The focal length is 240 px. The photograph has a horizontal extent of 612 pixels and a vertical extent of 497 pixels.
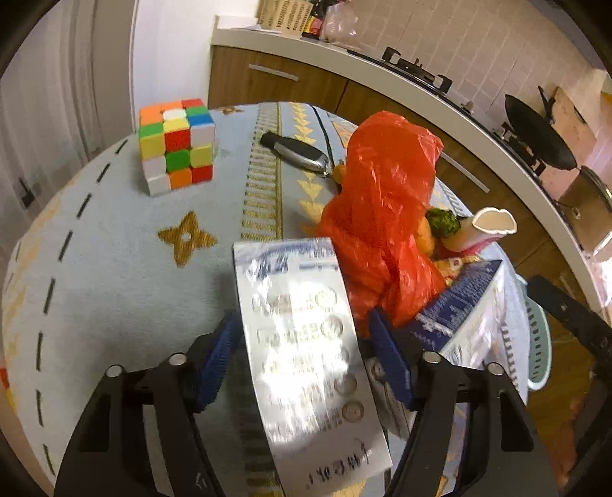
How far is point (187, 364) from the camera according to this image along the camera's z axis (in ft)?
0.23

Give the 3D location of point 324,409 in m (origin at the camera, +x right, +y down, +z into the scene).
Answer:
(0.008, 0.068, 0.086)

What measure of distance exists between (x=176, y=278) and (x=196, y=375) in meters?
0.08

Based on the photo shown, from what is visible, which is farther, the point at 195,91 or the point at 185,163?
the point at 195,91

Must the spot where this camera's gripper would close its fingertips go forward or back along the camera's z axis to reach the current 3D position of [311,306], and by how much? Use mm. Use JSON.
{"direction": "back", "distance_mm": 24}

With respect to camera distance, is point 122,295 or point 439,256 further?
point 439,256

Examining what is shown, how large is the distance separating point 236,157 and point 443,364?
222 millimetres

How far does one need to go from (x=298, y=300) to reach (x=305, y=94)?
50.5cm

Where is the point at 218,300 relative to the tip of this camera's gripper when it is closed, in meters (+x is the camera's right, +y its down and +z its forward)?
(-0.052, -0.006, 0.002)

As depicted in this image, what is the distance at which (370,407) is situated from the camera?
0.09 metres

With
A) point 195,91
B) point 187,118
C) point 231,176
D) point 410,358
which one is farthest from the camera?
point 195,91

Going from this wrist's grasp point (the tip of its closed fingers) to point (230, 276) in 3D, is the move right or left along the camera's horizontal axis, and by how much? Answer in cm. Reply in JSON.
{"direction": "left", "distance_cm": 4.8}

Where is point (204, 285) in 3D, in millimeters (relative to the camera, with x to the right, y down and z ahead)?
(-62, 20, 134)

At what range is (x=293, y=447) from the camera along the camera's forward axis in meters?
0.07

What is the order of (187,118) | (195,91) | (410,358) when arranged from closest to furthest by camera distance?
(410,358) < (187,118) < (195,91)

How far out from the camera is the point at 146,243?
0.13 m

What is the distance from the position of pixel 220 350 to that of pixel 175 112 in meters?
0.16

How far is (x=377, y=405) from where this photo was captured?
9.5 cm

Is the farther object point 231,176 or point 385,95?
point 385,95

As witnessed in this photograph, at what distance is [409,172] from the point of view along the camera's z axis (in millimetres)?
108

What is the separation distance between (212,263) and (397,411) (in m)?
0.14

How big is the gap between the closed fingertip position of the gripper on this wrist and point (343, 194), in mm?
73

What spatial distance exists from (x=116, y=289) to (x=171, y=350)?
0.05 metres

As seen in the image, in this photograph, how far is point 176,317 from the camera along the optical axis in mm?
118

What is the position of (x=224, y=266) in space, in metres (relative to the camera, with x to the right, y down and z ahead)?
(-0.053, 0.009, 0.145)

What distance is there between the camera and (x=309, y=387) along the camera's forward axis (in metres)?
0.09

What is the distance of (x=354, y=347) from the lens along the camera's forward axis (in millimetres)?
103
